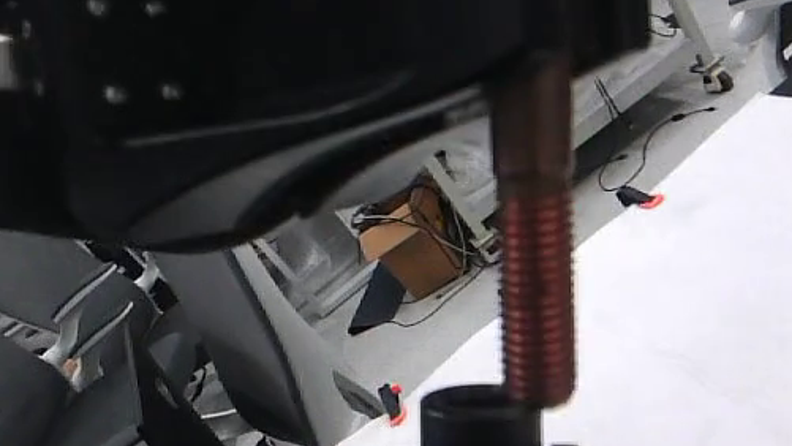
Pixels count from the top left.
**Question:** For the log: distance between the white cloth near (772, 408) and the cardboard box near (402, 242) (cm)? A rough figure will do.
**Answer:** Close to 154 centimeters.

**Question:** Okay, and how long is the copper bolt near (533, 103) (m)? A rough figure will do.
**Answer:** Somewhere around 0.04 meters.

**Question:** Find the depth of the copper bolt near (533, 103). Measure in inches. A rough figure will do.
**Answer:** Looks like 4 inches.

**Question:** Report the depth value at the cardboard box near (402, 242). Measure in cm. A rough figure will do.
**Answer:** It's 194 centimeters away.

